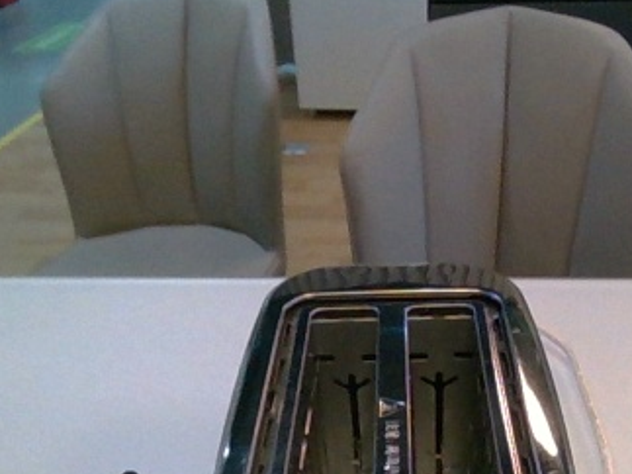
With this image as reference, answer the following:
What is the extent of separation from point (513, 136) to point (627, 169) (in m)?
0.184

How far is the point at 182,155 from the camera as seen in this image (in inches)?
62.45

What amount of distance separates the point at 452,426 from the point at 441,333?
68mm

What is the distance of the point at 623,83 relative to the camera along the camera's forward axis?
112.1 centimetres

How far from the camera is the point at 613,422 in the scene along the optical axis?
1.997 feet

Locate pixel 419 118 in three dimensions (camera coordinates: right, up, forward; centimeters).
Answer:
(15.9, 17.8, 120.0)

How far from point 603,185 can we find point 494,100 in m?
0.209

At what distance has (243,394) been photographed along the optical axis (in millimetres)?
375

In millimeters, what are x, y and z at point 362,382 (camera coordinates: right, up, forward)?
(28, -85, 448)

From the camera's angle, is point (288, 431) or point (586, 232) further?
point (586, 232)

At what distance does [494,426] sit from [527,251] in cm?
94.9

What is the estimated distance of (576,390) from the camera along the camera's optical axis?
64.7cm

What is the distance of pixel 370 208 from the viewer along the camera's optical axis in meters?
1.155

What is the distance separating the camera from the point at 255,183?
1528 mm

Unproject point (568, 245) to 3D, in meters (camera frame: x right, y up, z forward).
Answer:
(0.402, -0.013, 1.212)

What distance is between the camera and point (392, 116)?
3.813 feet

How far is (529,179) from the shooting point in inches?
47.62

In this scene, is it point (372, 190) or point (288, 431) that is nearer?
point (288, 431)

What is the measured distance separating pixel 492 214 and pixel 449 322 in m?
0.844

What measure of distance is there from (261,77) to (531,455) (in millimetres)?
1198
